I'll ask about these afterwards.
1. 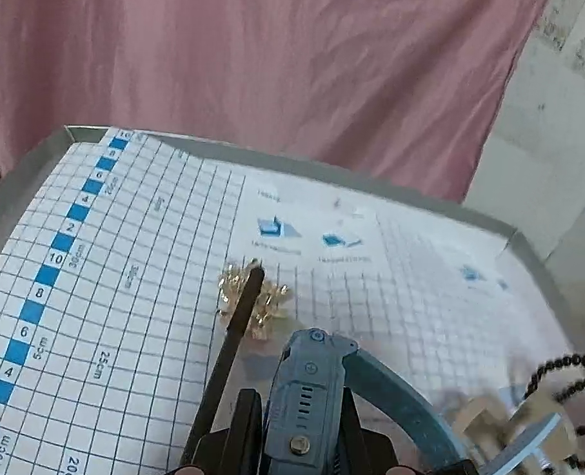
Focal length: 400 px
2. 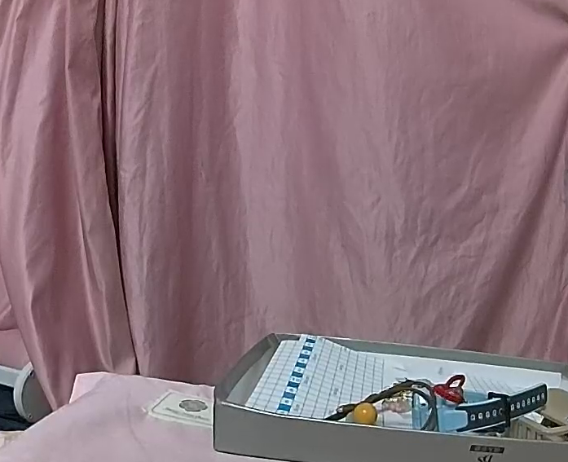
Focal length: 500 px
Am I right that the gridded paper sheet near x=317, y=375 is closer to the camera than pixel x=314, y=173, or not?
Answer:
Yep
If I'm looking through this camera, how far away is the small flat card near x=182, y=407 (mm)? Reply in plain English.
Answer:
Somewhere near 379 mm.
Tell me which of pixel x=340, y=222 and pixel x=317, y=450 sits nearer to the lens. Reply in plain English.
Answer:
Pixel x=317, y=450 sits closer.
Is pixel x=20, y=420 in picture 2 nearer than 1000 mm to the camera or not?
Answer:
Yep
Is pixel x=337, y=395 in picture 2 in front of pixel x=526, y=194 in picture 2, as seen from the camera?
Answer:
Yep
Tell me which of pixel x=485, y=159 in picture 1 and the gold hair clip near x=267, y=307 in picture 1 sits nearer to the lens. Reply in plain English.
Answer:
It's the gold hair clip near x=267, y=307 in picture 1.
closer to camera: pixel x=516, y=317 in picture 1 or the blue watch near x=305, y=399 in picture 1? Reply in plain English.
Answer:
The blue watch near x=305, y=399 in picture 1 is nearer the lens.
